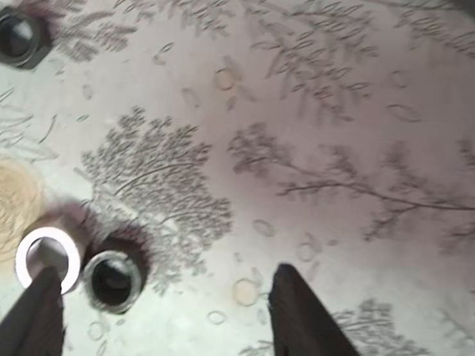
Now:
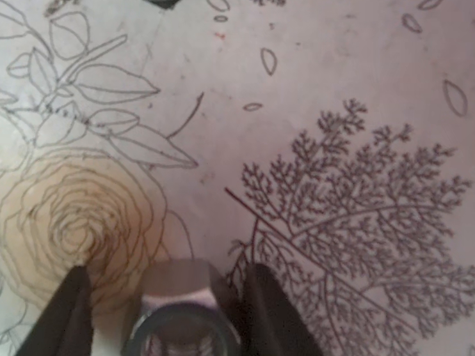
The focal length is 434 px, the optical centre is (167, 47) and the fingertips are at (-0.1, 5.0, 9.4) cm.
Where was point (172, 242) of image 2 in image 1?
[48, 205]
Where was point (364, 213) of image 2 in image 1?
[154, 172]
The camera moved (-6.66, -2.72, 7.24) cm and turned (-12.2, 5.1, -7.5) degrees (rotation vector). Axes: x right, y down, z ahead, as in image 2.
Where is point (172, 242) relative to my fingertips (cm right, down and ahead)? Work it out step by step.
Same point in image 1: (48, 205)
Lens distortion: small
Corrected for the turn = (48, 205) rotated by (12.2, -5.1, 7.5) degrees = (-1, 91)
Disparity in x = -1 − 172 = -173 px
Pixels from centre = -1 − 167 = -168 px
Depth = (focal length × move right − pixels from centre × move ahead) ÷ disparity = (434 × (-6.66) − (-168) × 7.24) ÷ (-173) = (-2890.44 − (-1216.32)) ÷ (-173) = -1674.12 ÷ (-173) = 9.7 cm
Right of the camera ≈ 0.1 cm
Down from the camera ≈ 4.1 cm
Offset = (right, down, depth) − fingertips = (0.1, 4.1, 9.7) − (-0.1, 5.0, 9.4) = (0.2, -0.9, 0.3) cm
Between the fingers? maybe
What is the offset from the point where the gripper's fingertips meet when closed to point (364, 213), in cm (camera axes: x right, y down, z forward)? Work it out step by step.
Same point in image 1: (154, 172)
Lens distortion: small
Corrected for the turn = (154, 172) rotated by (12.2, -5.1, 7.5) degrees = (106, 72)
Disparity in x = 106 − 364 = -258 px
Pixels from centre = 106 − 167 = -61 px
Depth = (focal length × move right − pixels from centre × move ahead) ÷ disparity = (434 × (-6.66) − (-61) × 7.24) ÷ (-258) = (-2890.44 − (-441.64)) ÷ (-258) = -2448.8 ÷ (-258) = 9.5 cm
Right of the camera ≈ 4.3 cm
Down from the camera ≈ 3.4 cm
Offset = (right, down, depth) − fingertips = (4.3, 3.4, 9.5) − (-0.1, 5.0, 9.4) = (4.4, -1.6, 0.1) cm
Between the fingers? maybe
